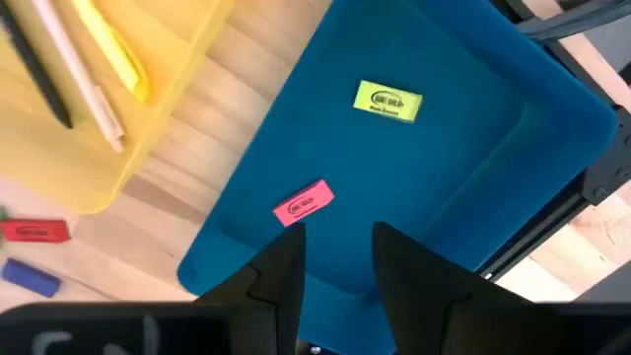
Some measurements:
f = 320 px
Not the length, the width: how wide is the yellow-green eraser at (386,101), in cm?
2.0

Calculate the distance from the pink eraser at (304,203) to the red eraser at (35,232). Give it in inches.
9.4

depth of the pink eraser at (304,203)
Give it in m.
0.274

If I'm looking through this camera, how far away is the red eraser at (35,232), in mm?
282

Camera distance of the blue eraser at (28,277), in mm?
301

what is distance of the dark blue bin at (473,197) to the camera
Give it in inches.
10.6

